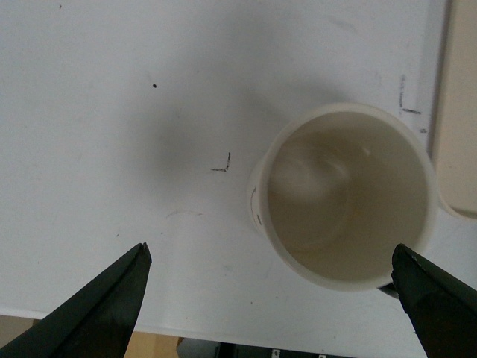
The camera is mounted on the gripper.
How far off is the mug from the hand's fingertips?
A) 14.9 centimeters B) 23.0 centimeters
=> A)
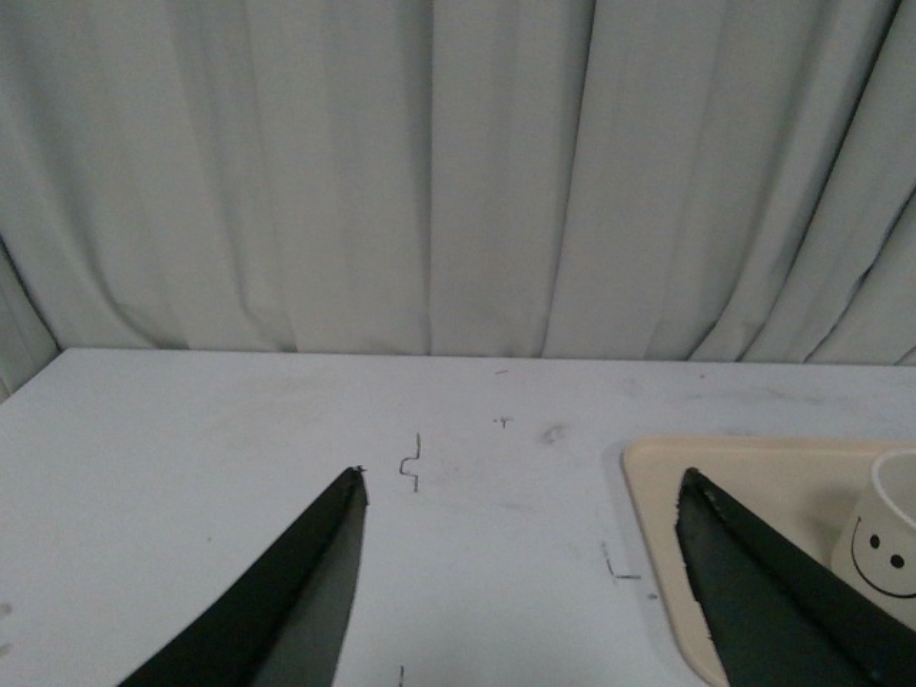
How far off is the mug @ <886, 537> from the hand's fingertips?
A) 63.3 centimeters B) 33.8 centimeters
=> B)
